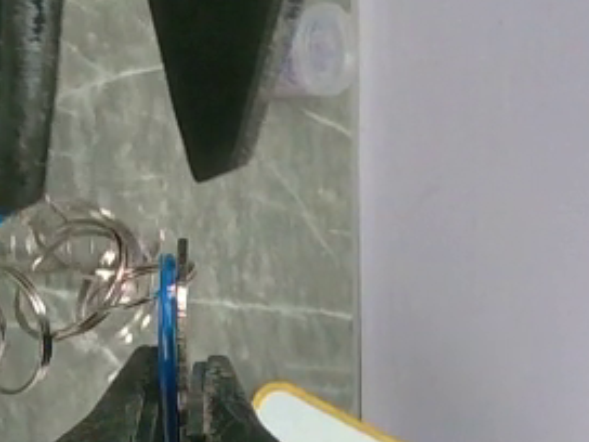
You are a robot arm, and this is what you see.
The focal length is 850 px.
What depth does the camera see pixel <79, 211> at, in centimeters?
48.1 centimeters.
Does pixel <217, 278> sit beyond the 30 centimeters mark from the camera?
Yes.
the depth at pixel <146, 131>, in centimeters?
52.1 centimeters.
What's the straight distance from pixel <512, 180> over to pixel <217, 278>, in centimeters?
23.4 centimeters.
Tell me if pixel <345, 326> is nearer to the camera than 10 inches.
No.
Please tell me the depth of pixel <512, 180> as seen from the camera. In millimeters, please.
648 millimeters.
